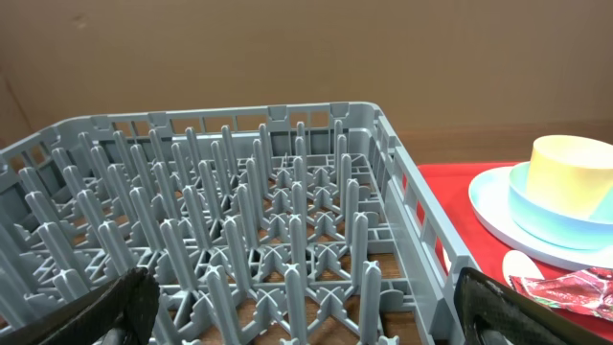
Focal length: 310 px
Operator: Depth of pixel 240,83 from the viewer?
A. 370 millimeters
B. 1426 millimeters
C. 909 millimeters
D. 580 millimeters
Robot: D
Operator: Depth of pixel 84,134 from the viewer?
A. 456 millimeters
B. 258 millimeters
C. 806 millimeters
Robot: A
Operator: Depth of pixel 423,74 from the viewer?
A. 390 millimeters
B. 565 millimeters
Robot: B
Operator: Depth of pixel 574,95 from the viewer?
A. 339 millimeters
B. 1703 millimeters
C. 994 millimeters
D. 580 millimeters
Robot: D
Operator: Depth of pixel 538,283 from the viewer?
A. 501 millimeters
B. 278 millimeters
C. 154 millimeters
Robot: B
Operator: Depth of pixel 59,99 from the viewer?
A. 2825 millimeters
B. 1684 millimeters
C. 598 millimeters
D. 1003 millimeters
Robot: C
